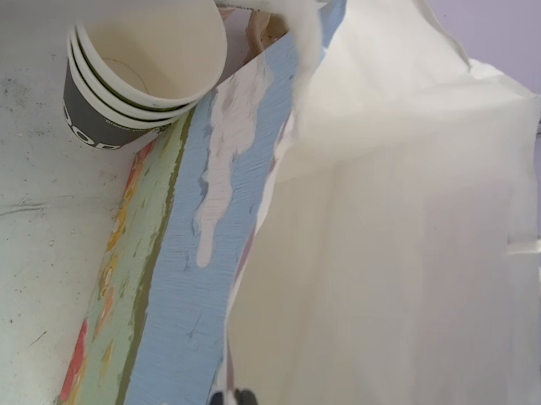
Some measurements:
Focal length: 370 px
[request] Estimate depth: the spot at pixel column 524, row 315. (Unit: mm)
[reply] The camera is 175 mm from the spot at pixel column 524, row 315.
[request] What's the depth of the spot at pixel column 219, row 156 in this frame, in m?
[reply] Roughly 0.143 m from the viewpoint.
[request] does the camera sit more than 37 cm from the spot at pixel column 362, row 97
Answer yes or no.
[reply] No.
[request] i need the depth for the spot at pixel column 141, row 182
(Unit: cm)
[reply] That's 26.0 cm.
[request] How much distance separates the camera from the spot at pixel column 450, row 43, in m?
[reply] Its depth is about 0.159 m.
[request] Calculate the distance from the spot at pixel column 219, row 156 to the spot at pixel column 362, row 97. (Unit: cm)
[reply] roughly 8.3 cm
